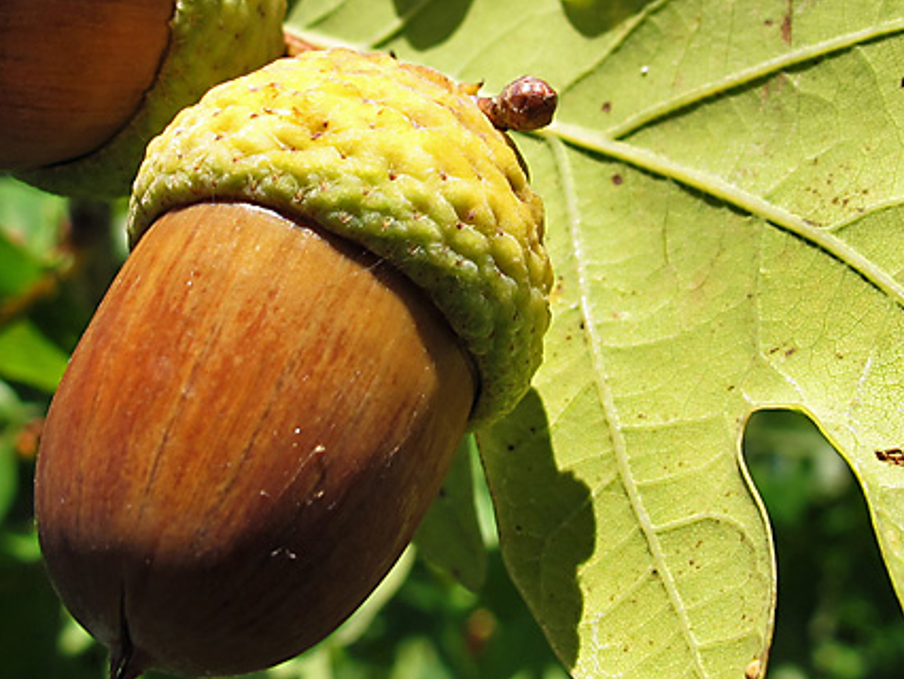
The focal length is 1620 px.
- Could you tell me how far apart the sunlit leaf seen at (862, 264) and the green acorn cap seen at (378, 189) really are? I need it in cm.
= 2.2
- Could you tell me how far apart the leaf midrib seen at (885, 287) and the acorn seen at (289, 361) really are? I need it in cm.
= 2.7
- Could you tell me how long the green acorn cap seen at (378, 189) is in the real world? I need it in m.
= 0.016
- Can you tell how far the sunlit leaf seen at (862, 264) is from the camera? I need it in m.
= 0.073
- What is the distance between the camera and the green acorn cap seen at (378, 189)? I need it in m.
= 0.066
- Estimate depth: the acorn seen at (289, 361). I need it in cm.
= 6.3
